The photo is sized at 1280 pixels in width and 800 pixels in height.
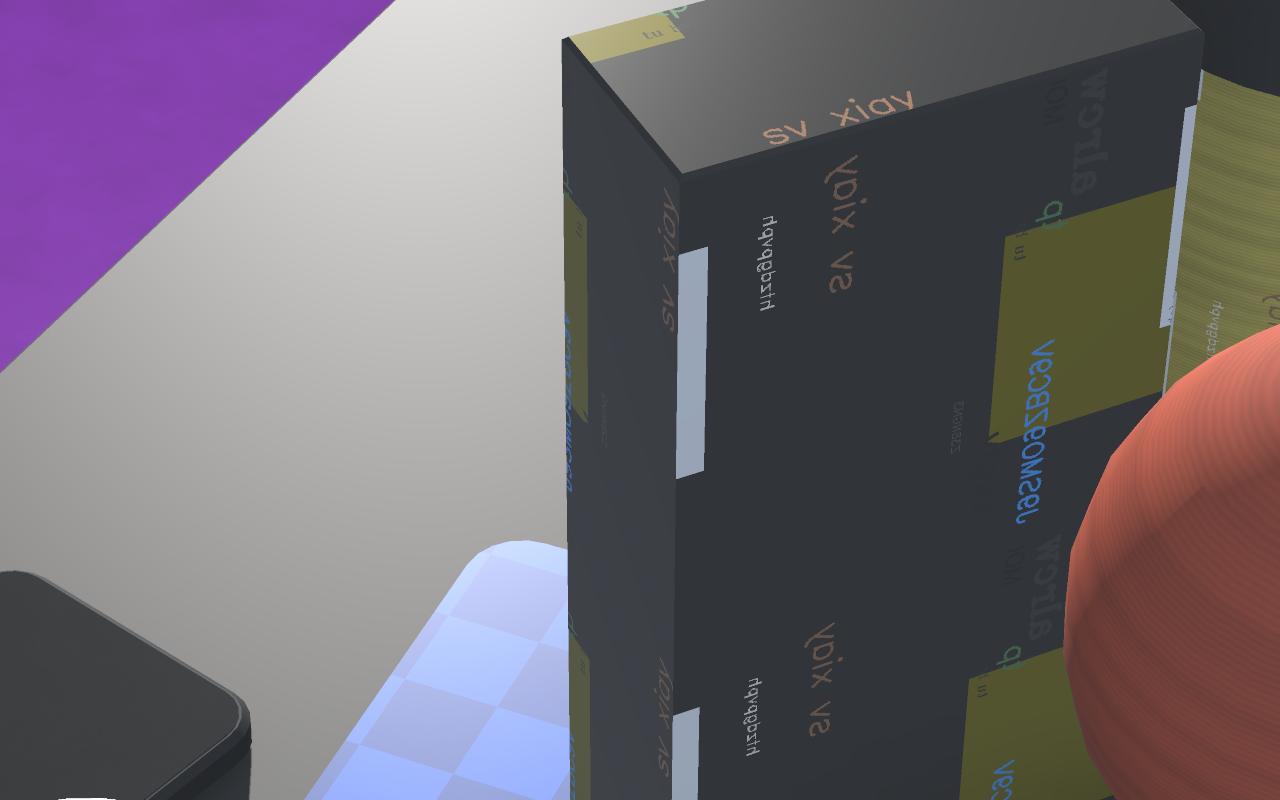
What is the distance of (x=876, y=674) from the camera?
61.9 cm

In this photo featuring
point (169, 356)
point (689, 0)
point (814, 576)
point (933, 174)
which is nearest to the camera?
point (933, 174)

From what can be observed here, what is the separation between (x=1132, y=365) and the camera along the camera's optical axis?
602 mm

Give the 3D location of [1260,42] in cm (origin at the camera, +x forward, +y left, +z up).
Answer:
(60.9, -10.1, 5.8)

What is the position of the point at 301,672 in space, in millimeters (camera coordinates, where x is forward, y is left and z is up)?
(725, 65, -53)

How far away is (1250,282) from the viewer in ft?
2.09

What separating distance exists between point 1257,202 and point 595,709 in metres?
0.14

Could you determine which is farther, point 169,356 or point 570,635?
point 169,356

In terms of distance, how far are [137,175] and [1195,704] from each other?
6.813ft

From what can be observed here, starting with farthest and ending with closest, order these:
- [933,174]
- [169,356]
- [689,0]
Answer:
[689,0] > [169,356] > [933,174]

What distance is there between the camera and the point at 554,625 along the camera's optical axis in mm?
735

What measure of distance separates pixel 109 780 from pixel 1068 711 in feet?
0.58

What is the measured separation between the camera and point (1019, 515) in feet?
2.00

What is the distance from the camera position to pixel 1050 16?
0.57 meters

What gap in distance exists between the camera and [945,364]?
582 mm

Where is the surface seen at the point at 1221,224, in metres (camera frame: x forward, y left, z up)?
(0.634, -0.098, 0.030)

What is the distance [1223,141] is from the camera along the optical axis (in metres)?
0.62

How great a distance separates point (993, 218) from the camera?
0.57m

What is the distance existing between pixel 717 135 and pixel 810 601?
0.304ft

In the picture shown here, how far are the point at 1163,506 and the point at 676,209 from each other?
229 millimetres

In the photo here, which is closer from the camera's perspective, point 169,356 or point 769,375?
point 769,375

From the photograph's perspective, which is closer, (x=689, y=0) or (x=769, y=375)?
(x=769, y=375)

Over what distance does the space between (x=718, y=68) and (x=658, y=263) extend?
0.03m
